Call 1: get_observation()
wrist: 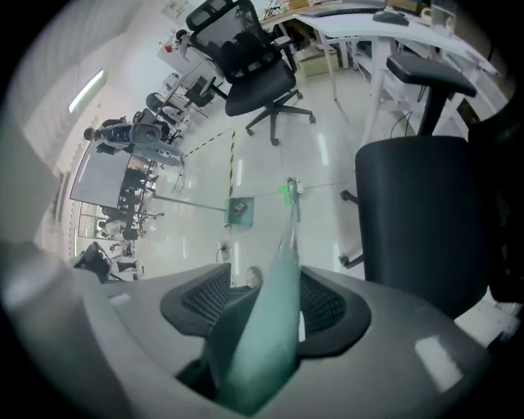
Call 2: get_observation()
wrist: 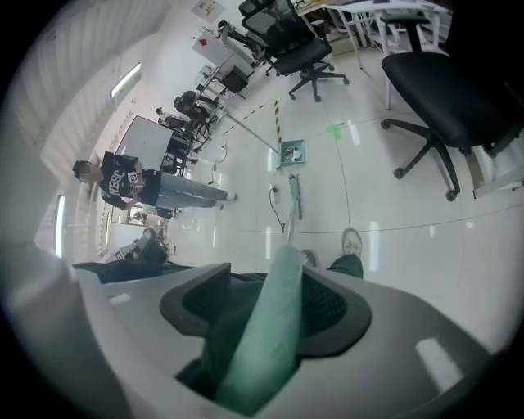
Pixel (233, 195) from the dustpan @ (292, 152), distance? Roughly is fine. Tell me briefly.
~884 millimetres
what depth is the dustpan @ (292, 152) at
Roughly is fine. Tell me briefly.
1056 millimetres or so.
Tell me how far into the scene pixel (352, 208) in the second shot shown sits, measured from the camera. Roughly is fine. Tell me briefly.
The camera is 720 millimetres from pixel (352, 208) in the second shot shown.
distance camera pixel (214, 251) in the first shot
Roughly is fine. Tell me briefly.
Roughly 1167 millimetres.
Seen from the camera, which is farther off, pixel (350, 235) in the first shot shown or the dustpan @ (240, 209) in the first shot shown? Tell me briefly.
My answer is the dustpan @ (240, 209) in the first shot shown.
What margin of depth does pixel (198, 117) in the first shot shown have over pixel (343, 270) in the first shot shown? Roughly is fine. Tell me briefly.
That's about 1438 millimetres.
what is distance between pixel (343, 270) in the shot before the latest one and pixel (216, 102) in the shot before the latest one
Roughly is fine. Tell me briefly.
Estimated: 3046 millimetres.
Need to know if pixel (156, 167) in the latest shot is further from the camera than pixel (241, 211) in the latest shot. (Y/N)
Y.
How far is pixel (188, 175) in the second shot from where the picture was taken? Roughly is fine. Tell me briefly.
I'd say 3264 millimetres.
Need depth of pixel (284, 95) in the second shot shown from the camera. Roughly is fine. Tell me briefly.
Close to 1291 millimetres.
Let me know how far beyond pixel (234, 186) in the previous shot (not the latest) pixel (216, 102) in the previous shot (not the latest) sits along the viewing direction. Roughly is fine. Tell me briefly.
By about 694 millimetres.
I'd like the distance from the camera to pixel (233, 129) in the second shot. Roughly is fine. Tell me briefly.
About 1996 millimetres.
